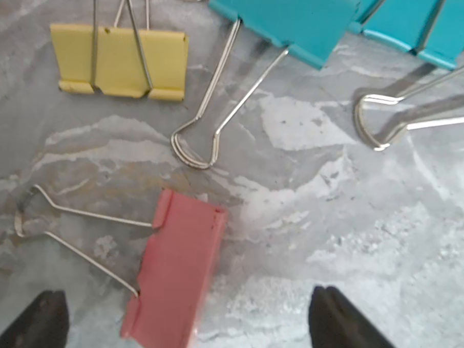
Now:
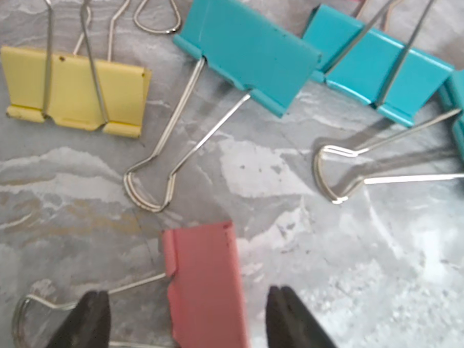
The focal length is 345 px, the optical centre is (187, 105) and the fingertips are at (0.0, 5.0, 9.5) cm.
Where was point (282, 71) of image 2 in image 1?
[319, 24]
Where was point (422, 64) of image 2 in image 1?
out of view
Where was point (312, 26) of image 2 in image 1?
out of view
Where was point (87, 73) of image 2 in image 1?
[131, 42]
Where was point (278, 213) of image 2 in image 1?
[321, 163]
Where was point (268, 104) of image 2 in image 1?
[307, 58]
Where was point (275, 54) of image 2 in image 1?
[310, 8]
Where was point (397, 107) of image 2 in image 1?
[439, 51]
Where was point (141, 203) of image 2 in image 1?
[189, 162]
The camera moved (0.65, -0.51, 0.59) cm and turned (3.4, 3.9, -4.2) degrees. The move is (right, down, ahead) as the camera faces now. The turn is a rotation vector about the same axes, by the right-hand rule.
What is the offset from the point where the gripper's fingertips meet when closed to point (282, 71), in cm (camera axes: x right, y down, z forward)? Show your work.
Same point in image 1: (319, 24)
Lens distortion: small, but non-square pixels can throw off triangulation
Depth by eye ≈ 11.7 cm
Right of the camera = (x − centre x) × depth / focal length = (282 − 187) × 11.7 / 345 = 3.2 cm
Down from the camera = (y − centre y) × depth / focal length = (71 − 105) × 11.7 / 345 = -1.2 cm
Offset = (right, down, depth) − fingertips = (3.2, -1.2, 11.7) − (0.0, 5.0, 9.5) = (3.2, -6.2, 2.2) cm
Would the fingertips close on that exact spot? no
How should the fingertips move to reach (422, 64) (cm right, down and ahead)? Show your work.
Same point in image 1: out of view, so can't triangulate
Depth by eye ≈ 11.9 cm
Right of the camera = (x − centre x) × depth / focal length = (422 − 187) × 11.9 / 345 = 8.1 cm
Down from the camera = (y − centre y) × depth / focal length = (64 − 105) × 11.9 / 345 = -1.4 cm
Offset = (right, down, depth) − fingertips = (8.1, -1.4, 11.9) − (0.0, 5.0, 9.5) = (8.1, -6.4, 2.4) cm
Would the fingertips close on that exact spot? no
